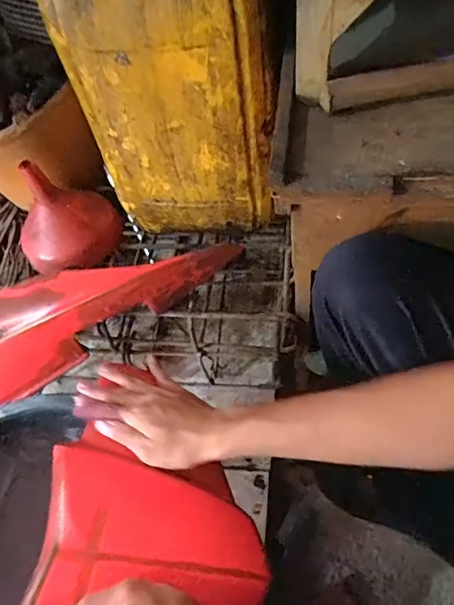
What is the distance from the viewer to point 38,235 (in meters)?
0.681

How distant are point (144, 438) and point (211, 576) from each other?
0.441ft

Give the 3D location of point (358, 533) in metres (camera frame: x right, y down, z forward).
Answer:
(0.190, 0.335, 0.703)

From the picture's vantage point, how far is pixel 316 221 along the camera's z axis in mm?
476

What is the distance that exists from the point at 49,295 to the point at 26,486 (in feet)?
0.754

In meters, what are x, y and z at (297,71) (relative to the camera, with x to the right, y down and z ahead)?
(0.066, -0.215, 0.451)

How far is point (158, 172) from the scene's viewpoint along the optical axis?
1.994ft

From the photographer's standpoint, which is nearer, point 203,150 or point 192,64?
point 192,64

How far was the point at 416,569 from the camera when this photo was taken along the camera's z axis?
2.195ft

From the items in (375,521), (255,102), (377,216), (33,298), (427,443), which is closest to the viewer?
(427,443)

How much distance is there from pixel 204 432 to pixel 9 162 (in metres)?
0.500

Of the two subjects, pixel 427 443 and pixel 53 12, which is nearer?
pixel 427 443

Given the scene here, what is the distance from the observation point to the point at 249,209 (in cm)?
66.7

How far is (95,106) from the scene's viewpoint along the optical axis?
54.2 cm

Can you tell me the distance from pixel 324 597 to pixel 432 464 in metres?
0.399

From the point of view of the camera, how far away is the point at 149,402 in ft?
1.619

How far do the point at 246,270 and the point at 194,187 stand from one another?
322mm

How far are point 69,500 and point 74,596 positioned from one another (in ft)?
0.285

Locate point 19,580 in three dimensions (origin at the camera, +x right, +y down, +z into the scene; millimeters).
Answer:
(-209, 281, 502)

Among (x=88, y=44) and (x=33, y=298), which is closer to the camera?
(x=88, y=44)

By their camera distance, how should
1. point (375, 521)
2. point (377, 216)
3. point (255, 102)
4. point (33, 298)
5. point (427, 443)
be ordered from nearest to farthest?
1. point (427, 443)
2. point (377, 216)
3. point (255, 102)
4. point (33, 298)
5. point (375, 521)

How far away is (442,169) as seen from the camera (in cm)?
41.1

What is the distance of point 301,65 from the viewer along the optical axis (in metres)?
0.444
